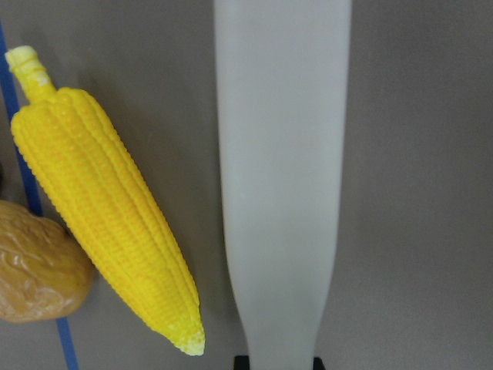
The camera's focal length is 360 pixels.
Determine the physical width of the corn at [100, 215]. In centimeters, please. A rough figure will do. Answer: The corn at [100, 215] has a width of 5 cm.
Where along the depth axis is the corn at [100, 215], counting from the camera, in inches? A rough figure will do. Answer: The corn at [100, 215] is at a depth of 8 in.
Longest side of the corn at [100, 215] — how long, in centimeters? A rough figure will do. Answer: The actual length of the corn at [100, 215] is close to 21 cm.
